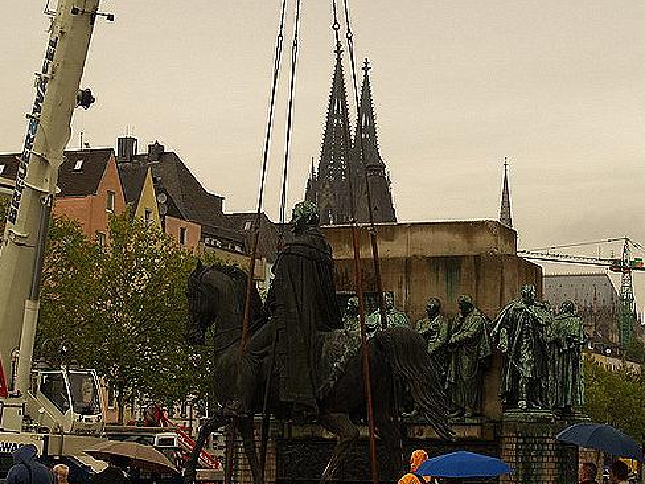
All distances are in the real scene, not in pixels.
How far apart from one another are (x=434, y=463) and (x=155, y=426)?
44161 millimetres

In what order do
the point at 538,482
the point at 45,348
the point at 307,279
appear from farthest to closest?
the point at 45,348
the point at 538,482
the point at 307,279

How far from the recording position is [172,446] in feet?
161

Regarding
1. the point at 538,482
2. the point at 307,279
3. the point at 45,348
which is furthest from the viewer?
the point at 45,348

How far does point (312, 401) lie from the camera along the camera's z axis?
26106mm

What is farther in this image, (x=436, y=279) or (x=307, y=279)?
(x=436, y=279)

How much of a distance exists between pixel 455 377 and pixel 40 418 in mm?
8155

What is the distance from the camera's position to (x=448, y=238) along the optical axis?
1390 inches

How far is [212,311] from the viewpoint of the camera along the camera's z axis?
92.4ft

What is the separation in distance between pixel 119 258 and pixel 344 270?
110 ft

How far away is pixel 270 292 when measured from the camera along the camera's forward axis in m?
26.7

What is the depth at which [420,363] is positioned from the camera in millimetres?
27186

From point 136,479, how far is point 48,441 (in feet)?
12.0

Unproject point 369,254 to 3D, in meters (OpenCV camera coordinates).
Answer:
(0.97, 0.26, 35.59)

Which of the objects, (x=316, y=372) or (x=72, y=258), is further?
(x=72, y=258)

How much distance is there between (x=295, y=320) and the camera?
26080 millimetres

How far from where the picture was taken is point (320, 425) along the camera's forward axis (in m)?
29.9

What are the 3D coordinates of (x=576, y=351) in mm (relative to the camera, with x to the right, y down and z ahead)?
(5041, 2161, 33982)

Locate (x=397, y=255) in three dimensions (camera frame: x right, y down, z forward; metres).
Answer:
(1.55, 0.29, 35.71)

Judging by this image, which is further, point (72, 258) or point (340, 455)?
point (72, 258)

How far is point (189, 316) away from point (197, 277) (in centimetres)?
73

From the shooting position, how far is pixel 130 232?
69.6 m

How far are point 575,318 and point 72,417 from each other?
12.5 m
